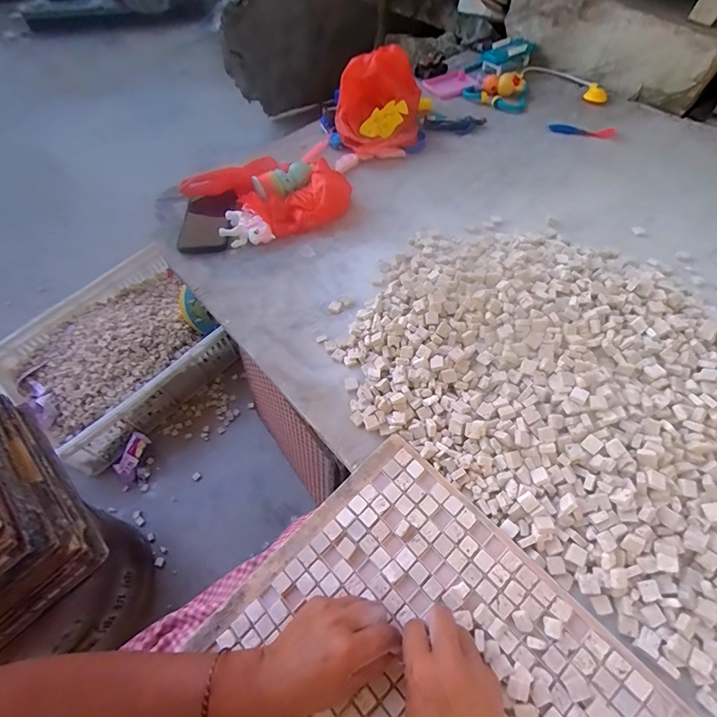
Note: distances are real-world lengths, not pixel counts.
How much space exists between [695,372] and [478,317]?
0.759 feet

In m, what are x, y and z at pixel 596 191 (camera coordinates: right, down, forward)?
(0.424, -0.297, 0.717)

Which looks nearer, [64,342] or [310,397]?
[310,397]

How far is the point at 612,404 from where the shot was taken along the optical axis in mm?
423

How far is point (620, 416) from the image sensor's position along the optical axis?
16.30 inches

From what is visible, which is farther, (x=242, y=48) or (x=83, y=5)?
(x=83, y=5)

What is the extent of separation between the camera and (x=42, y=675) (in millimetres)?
287

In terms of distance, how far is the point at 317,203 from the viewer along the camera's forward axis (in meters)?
0.662

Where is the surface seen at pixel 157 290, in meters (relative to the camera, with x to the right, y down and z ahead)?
(-0.587, -0.200, 1.177)

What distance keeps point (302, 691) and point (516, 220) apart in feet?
2.261

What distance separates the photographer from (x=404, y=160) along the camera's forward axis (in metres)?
0.787

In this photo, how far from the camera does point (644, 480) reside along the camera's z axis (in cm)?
38.3

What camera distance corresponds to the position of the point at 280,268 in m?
0.646

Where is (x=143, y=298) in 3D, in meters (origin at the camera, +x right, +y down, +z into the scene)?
(-0.608, -0.169, 1.142)

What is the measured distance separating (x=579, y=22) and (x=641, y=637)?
1.126 m

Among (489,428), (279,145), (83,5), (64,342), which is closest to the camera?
(489,428)

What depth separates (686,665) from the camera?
336 millimetres

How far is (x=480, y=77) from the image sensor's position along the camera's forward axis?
2.946 ft

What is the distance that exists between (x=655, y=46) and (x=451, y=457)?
100.4 cm

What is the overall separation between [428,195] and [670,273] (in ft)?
1.272

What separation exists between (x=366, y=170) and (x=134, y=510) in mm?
895

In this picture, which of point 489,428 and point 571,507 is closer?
point 571,507

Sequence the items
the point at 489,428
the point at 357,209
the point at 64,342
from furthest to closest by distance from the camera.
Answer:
the point at 64,342, the point at 357,209, the point at 489,428
